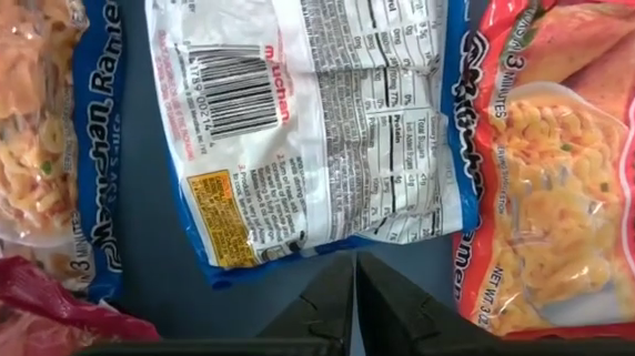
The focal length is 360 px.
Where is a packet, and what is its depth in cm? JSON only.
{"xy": [304, 101], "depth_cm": 11.1}
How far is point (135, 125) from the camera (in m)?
0.139
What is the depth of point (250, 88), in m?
0.110
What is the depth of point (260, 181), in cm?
11.5
